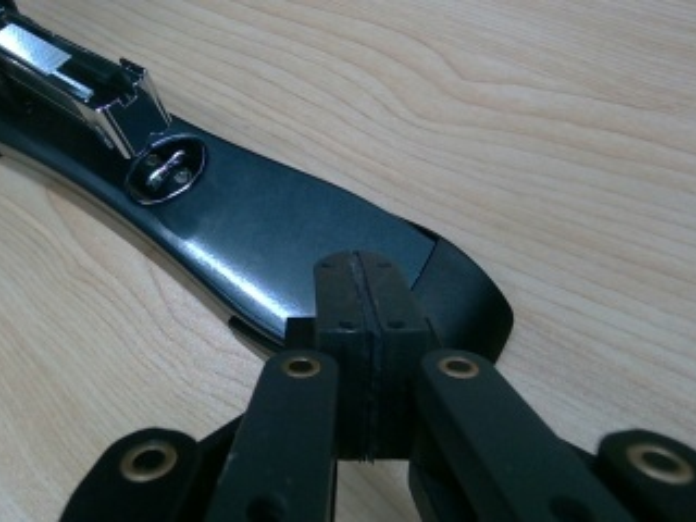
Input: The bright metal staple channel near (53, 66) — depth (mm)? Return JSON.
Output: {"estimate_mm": 128}
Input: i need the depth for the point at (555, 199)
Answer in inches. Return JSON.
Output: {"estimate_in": 5.6}
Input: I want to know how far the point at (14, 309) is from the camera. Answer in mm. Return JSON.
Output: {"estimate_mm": 140}
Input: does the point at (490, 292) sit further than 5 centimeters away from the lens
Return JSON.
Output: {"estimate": true}
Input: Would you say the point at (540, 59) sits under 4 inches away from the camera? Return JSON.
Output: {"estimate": false}
